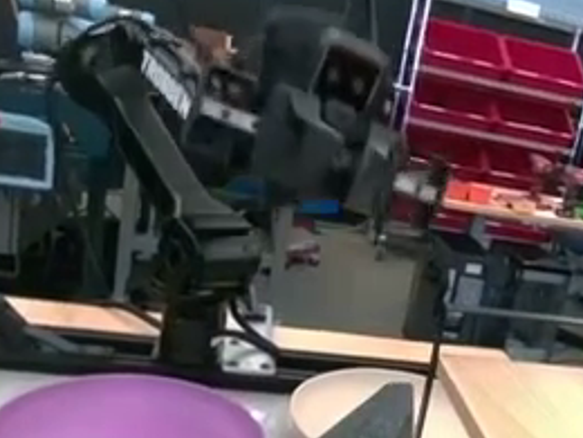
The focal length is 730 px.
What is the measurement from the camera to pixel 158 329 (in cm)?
76.8

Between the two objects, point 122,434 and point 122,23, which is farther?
point 122,23

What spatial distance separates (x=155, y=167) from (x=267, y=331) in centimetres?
19.6

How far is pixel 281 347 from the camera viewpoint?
2.475 feet

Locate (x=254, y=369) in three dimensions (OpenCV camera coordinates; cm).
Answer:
(-3.3, 14.2, 69.3)

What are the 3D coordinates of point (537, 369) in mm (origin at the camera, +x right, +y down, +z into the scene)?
(157, 96, 443)

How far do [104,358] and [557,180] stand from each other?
9.934 ft

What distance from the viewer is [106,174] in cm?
272.4

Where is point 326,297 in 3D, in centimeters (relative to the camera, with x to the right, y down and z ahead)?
(17.2, 37.3, 345.3)

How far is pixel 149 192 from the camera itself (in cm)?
71.9

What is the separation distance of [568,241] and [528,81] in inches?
40.70

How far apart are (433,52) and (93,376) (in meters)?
3.697

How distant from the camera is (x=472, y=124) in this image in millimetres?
3927

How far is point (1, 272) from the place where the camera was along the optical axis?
2.841 m

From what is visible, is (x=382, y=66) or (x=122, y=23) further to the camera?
(x=122, y=23)

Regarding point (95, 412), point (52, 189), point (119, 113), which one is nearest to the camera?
point (95, 412)

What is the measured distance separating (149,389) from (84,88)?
0.322 m

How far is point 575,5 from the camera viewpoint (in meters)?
4.841

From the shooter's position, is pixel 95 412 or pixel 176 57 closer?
pixel 95 412

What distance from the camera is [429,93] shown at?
160.34 inches

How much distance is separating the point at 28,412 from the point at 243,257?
21.6 centimetres

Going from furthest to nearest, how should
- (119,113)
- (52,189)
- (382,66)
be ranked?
1. (52,189)
2. (119,113)
3. (382,66)

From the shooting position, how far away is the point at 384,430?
0.085 metres
